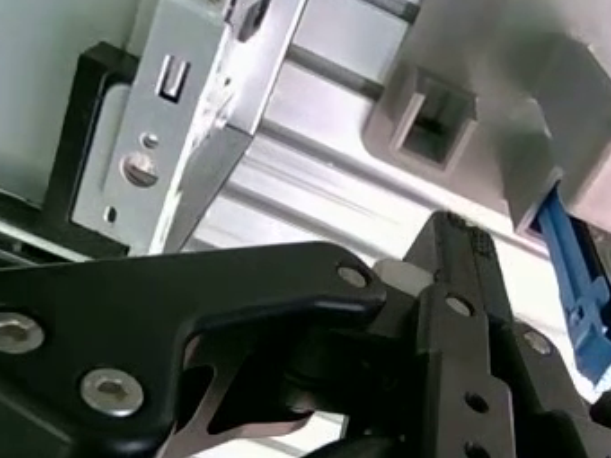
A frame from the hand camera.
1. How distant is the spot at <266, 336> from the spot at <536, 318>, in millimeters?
Straight line: 322 mm.
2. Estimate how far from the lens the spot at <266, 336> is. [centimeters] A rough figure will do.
It's roughly 10 cm from the lens.
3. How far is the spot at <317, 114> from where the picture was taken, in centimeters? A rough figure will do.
About 36 cm from the camera.
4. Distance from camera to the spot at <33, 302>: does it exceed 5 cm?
Yes
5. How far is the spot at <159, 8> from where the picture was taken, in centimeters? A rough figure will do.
Approximately 17 cm.
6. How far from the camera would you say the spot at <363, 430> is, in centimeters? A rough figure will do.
Roughly 11 cm from the viewpoint.
